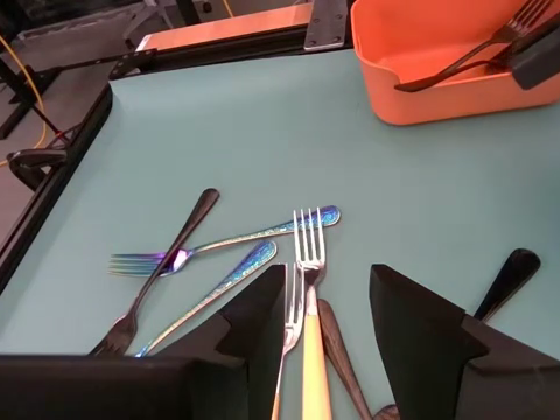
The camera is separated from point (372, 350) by 25.1 cm.
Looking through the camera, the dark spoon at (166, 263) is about 33.8 cm away.
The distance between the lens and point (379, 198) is 32.5 cm.
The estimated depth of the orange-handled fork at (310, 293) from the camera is 28.6 cm.
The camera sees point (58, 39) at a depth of 315.2 cm.
